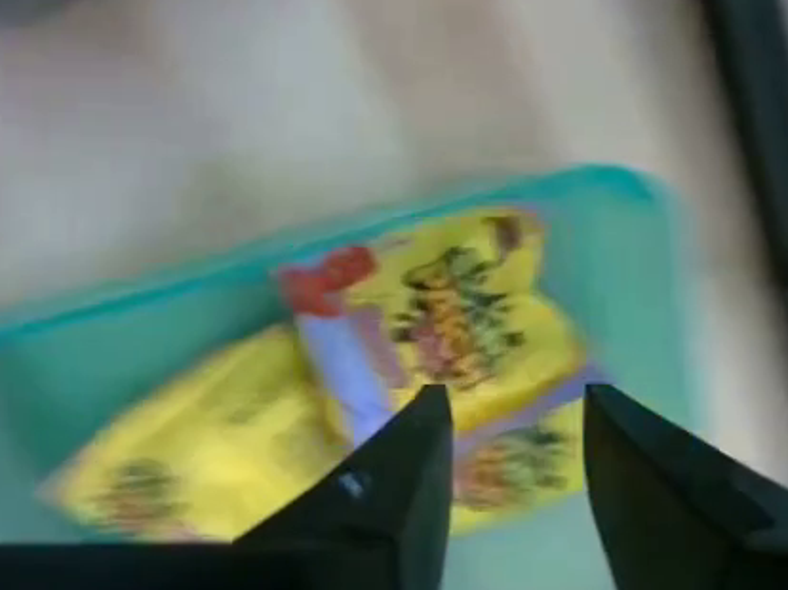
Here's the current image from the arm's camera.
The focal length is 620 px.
- Left/right offset of the yellow Sour Patch packet at [212, 455] with respect to the end effector?
A. 0.085 m left B. 0.085 m right
- A.
- Where along the depth axis is the yellow Sour Patch packet at [212, 455], counting from the camera?
A. 0.177 m B. 0.254 m C. 0.365 m D. 0.123 m
- A.
